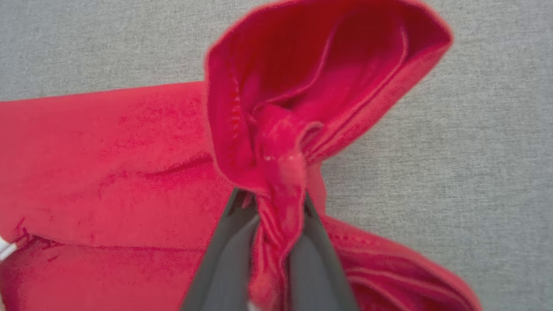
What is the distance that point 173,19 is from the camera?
0.682 ft

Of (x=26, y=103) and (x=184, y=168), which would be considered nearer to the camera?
(x=184, y=168)

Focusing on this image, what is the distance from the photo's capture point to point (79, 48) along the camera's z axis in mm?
217

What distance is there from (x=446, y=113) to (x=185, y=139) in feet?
0.47

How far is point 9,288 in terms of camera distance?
185 mm

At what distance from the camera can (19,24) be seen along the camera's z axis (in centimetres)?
23.8

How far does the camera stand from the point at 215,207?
0.17 meters

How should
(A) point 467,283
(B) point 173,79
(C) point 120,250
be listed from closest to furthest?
(A) point 467,283, (C) point 120,250, (B) point 173,79

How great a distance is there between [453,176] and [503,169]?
0.02m

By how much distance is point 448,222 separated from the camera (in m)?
0.16

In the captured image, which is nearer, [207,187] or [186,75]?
[207,187]

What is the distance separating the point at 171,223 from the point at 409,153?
0.438 feet

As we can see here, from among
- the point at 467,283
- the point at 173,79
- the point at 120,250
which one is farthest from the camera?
the point at 173,79

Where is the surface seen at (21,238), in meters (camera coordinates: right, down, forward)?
(-0.156, 0.051, 0.177)

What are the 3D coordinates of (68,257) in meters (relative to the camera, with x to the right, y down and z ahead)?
(-0.127, 0.062, 0.181)

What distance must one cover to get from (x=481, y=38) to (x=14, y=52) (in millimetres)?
335

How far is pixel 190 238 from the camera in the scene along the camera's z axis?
0.17 metres

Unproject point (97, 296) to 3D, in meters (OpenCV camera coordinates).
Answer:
(-0.104, 0.083, 0.175)

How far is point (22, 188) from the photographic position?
0.19m

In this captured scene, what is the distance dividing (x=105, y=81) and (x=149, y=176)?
0.08m

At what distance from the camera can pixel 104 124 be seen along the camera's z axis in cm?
19.1

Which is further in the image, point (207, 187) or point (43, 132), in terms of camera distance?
point (43, 132)

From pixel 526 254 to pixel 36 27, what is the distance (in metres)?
0.36
